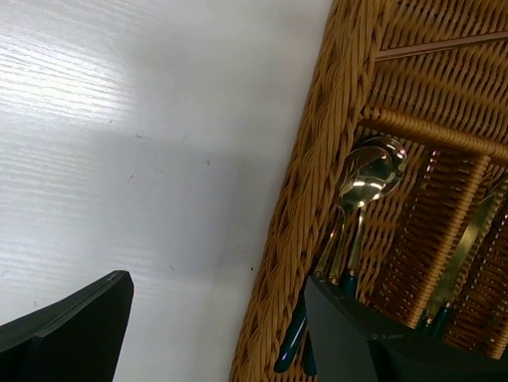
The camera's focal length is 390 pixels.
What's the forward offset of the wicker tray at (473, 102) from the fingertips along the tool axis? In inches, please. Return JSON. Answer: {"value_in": 6.7}
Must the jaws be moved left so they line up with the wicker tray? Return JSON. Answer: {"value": false}
